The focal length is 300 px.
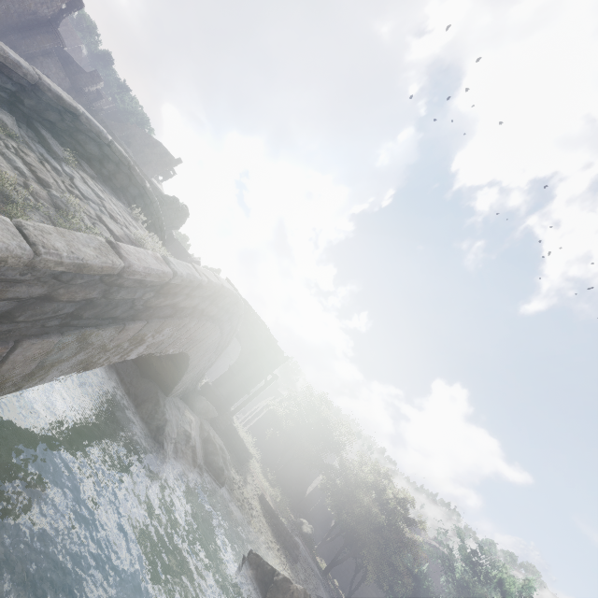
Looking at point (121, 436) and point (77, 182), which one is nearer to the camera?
point (77, 182)

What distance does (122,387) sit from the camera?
952 centimetres

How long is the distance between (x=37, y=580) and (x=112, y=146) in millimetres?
7330

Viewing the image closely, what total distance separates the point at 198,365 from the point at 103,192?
5522mm

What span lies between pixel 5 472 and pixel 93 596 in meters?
2.73

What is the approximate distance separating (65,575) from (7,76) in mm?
7762

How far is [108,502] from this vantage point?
25.2 ft

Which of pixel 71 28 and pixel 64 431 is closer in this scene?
pixel 64 431

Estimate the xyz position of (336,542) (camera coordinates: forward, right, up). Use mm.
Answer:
(33406, 4228, -27195)

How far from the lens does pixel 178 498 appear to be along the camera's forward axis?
1048cm

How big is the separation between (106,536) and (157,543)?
183 cm

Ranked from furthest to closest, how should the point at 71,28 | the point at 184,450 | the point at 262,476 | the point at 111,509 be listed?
1. the point at 71,28
2. the point at 262,476
3. the point at 184,450
4. the point at 111,509

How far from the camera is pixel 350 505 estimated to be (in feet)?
70.9

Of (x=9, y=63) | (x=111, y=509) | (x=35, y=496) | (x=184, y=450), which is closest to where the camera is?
(x=9, y=63)

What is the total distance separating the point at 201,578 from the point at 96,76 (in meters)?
48.5

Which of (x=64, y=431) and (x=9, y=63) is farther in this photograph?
(x=64, y=431)

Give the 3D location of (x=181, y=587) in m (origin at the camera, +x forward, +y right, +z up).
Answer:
(7.79, -3.05, -7.51)

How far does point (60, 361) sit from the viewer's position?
3113mm

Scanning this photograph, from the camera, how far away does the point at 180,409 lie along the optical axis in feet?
36.2

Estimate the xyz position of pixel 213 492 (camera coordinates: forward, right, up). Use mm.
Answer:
(13398, -3831, -8688)

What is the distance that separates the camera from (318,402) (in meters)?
27.2

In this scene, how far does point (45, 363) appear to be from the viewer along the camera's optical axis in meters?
2.94

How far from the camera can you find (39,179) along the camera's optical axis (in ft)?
12.1
